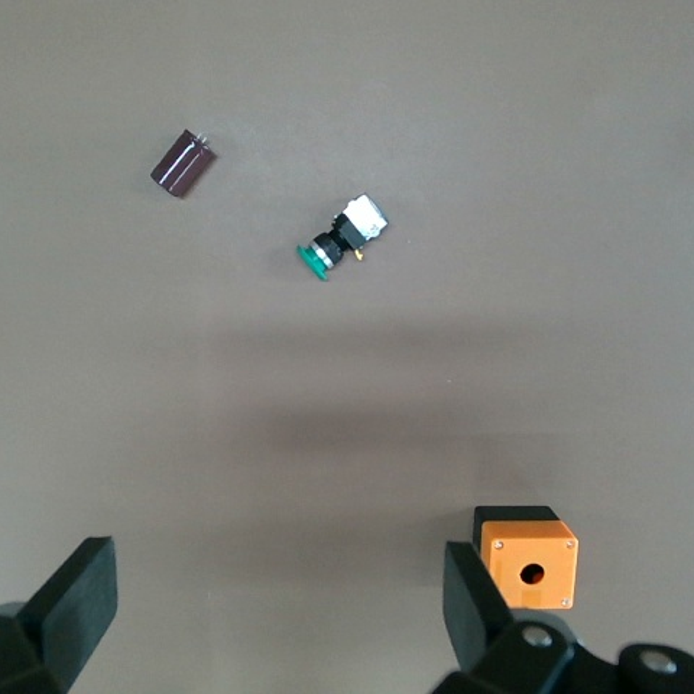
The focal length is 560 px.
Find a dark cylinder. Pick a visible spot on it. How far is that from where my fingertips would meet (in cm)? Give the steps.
Where the fingertips would meet: pixel (284, 552), depth ≈ 16.4 cm
Dark cylinder: pixel (184, 161), depth ≈ 47.5 cm
Ahead = object depth − fingertip depth = 47.5 − 16.4 = 31.1 cm
Right of the fingertips ≈ -10.6 cm
Down from the fingertips ≈ -22.0 cm
Distance = √(ahead² + right² + down²) = √(31.1² + (-10.6)² + (-22.0)²) = 39.5 cm
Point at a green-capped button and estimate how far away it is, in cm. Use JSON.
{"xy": [340, 239], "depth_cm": 48.5}
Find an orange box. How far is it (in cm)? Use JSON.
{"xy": [528, 555], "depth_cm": 49.6}
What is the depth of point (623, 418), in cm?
53.4
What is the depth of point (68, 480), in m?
0.56
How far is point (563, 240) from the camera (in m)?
0.50
